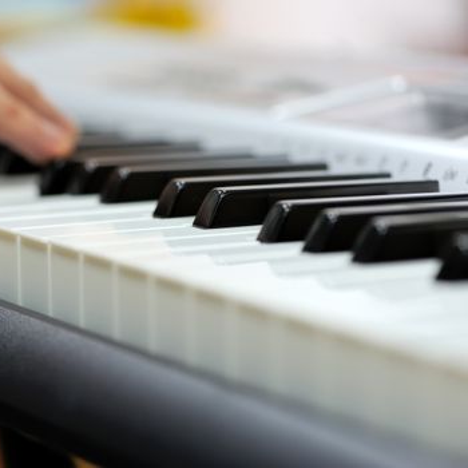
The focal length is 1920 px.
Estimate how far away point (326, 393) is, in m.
0.459
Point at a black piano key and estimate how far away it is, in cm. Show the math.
Pixel: (269, 194)
Opposite edges: (197, 213), (435, 181)
Apparent size = sqrt((435 - 197)^2 + (213 - 181)^2) = 240 px
True size ≈ 7.2 cm
Depth = focal length * true size / apparent size = 1920 * 7.2 / 240 = 57.6 cm
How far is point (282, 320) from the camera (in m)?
0.467
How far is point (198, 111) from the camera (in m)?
0.764
